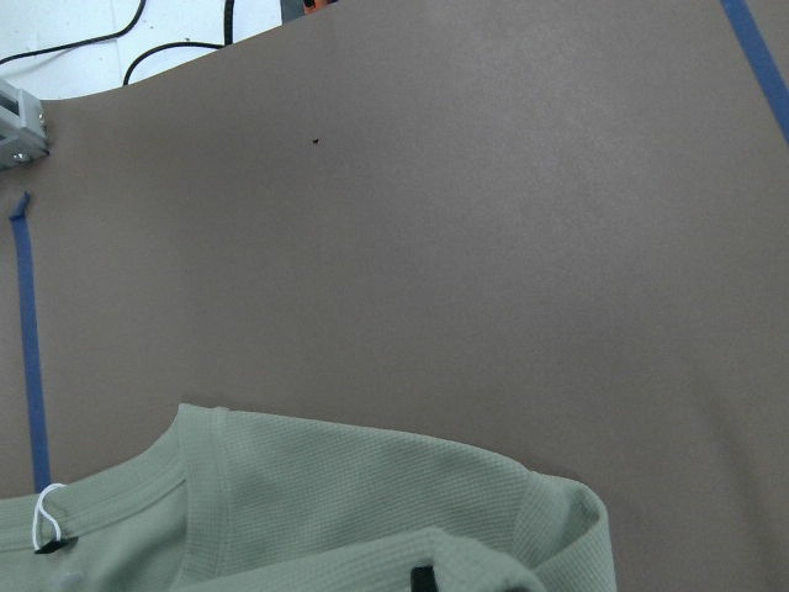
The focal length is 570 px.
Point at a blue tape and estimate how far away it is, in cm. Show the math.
Location: (40, 447)
Endpoints: (19, 203), (41, 489)
Size in pixels = √((41 − 19)² + (489 − 203)²) = 287 px
Actual size ≈ 16.6 cm
Distance = focal length × actual size / size in pixels = 570 × 16.6 / 287 = 33.0 cm
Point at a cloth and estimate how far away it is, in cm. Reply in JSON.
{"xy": [242, 500], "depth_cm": 27.0}
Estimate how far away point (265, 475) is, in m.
0.271
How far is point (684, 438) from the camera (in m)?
0.238
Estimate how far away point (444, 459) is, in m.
0.253
